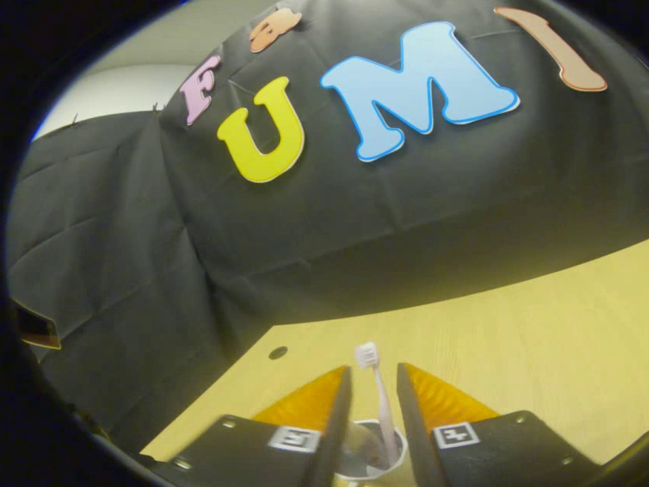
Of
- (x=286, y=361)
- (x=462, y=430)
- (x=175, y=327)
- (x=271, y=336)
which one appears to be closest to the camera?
(x=462, y=430)

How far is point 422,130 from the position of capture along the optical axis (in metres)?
0.421

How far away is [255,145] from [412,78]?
50.0 centimetres

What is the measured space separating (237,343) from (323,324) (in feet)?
2.381

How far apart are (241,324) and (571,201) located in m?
1.278

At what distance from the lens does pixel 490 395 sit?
0.630 feet

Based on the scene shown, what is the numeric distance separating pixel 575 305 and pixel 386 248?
429mm

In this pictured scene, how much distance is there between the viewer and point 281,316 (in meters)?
0.888

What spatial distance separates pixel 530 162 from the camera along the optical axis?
310 millimetres

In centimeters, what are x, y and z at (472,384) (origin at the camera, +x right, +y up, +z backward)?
(18.2, -20.7, -22.6)

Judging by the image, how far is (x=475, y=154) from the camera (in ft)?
1.222

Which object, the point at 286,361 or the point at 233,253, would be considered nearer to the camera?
the point at 286,361

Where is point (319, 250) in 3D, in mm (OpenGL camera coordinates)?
(-15, -23, -682)

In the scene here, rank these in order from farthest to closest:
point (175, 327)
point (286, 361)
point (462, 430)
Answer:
point (175, 327)
point (286, 361)
point (462, 430)

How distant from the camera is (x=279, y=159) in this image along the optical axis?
2.186 ft

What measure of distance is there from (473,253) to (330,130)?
0.462m

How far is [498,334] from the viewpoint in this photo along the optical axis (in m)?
0.286

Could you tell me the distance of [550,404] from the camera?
0.120 meters

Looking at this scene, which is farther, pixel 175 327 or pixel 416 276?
pixel 175 327

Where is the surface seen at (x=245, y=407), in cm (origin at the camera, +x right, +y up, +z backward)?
(-18.1, -35.7, -37.2)

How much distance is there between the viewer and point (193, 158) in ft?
2.858

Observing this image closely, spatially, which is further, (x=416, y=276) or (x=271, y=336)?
(x=271, y=336)

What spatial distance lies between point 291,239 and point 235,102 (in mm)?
584
